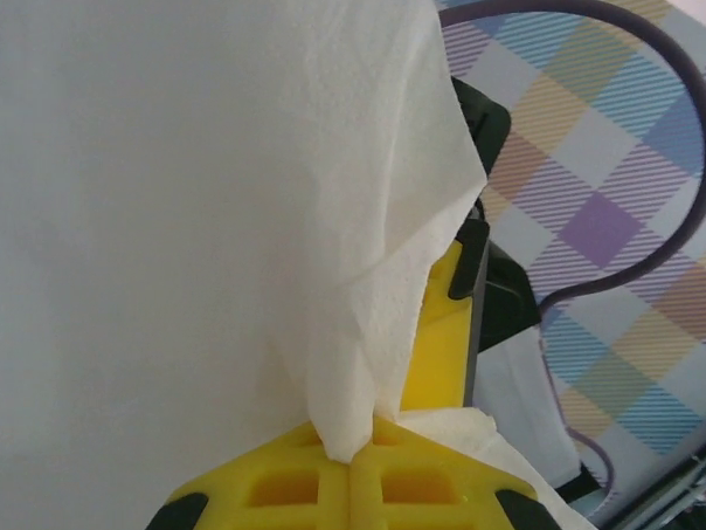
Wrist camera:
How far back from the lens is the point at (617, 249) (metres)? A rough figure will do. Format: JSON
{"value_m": 0.70}
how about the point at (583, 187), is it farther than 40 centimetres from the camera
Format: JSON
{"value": true}
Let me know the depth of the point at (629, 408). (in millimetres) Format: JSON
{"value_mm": 733}
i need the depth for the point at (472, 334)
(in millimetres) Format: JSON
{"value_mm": 122}
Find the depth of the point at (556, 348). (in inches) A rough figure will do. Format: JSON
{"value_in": 29}
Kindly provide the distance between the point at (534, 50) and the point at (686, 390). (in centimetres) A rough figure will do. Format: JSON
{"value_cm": 57}
